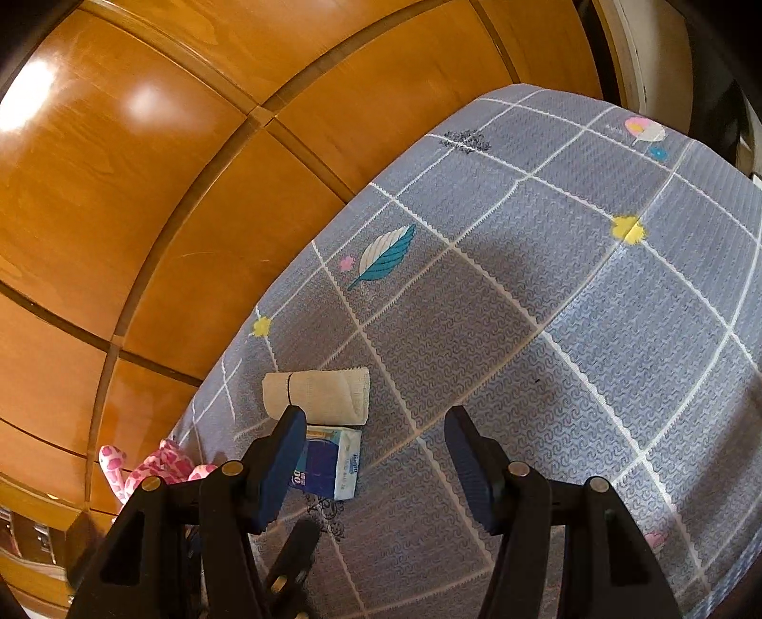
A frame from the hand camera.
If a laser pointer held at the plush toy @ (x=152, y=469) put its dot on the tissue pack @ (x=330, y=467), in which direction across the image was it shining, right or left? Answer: Right.
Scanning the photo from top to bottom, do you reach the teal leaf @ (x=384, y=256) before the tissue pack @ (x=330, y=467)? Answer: Yes.
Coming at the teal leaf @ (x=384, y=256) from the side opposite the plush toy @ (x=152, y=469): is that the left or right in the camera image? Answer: Right.
